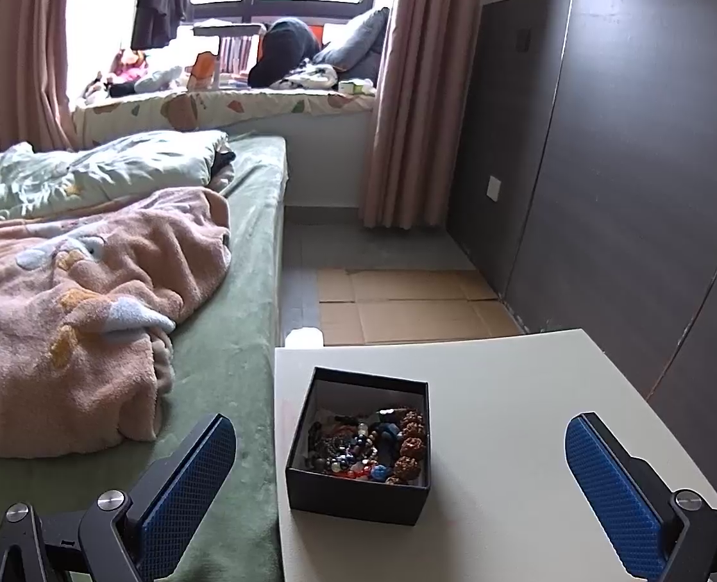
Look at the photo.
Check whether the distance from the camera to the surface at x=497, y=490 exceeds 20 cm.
Yes
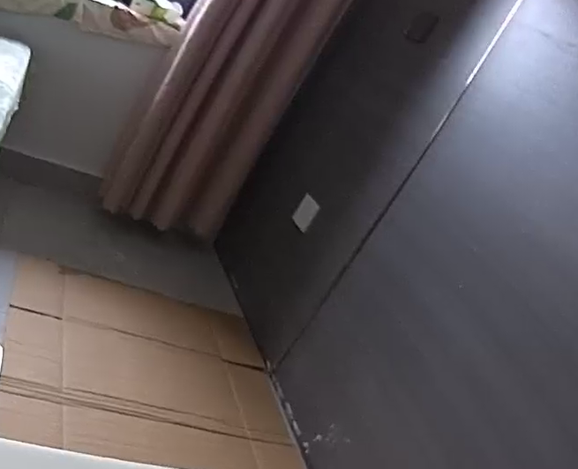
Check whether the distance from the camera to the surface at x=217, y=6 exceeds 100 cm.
Yes
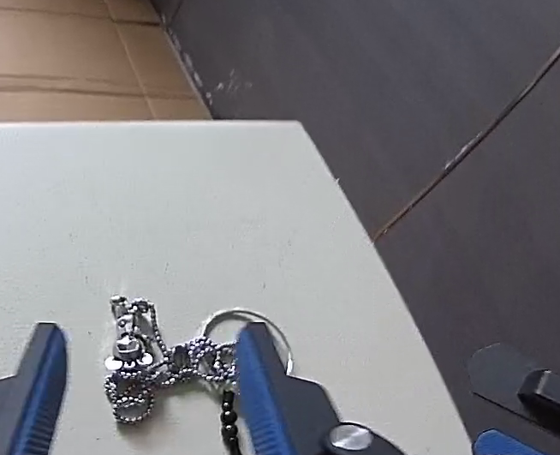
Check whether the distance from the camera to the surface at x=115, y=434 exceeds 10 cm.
Yes
